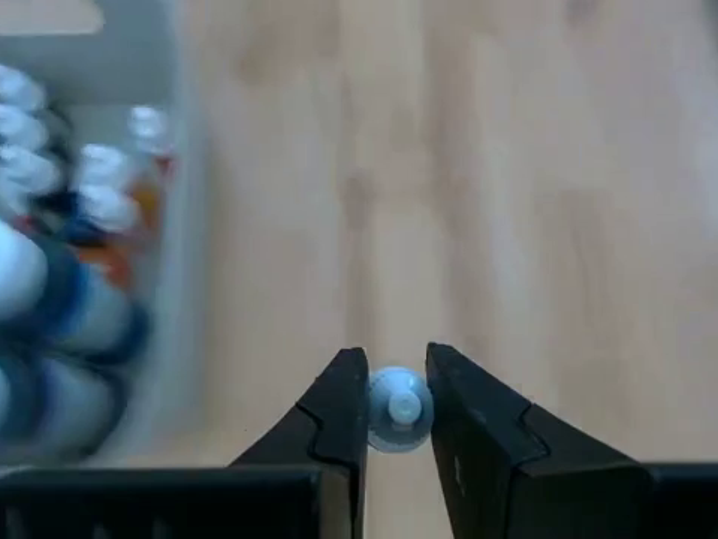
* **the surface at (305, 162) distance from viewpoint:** 0.26 m
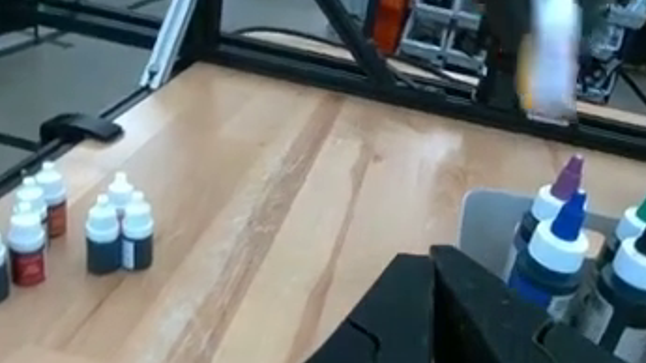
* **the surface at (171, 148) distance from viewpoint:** 0.53 m
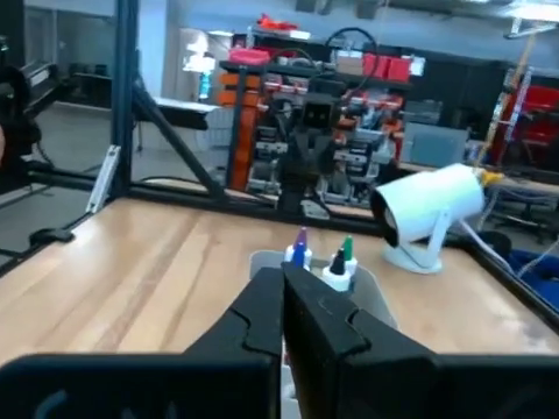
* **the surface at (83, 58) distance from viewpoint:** 4.29 m
